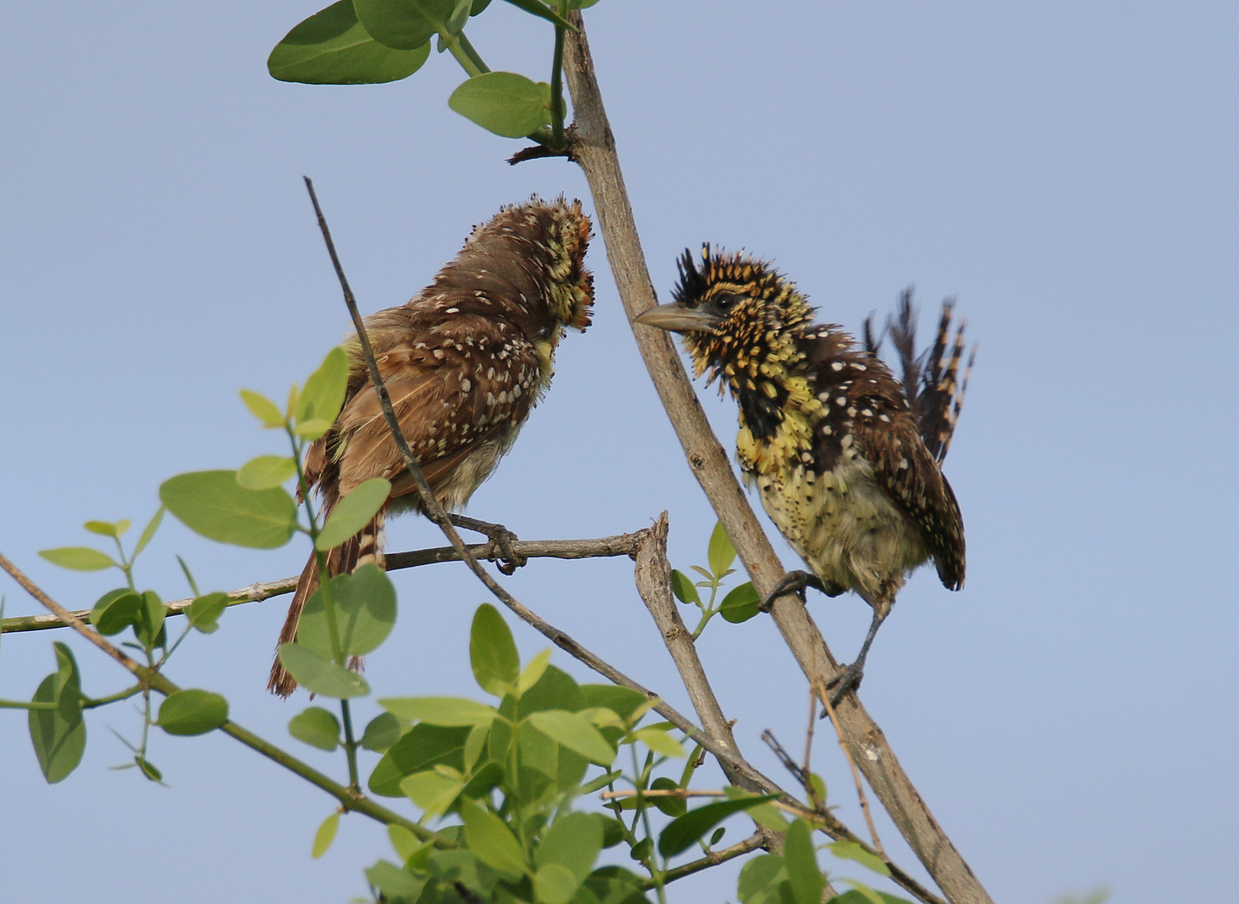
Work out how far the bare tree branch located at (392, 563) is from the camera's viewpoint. ~42.3 cm
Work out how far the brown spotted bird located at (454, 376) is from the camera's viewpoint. ~46.5 cm
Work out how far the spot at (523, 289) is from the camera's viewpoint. ~52.0 cm
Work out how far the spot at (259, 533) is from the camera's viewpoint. ~23.7 cm
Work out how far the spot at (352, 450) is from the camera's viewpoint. ~43.3 cm
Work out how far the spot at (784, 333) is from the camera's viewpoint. ~40.8 cm
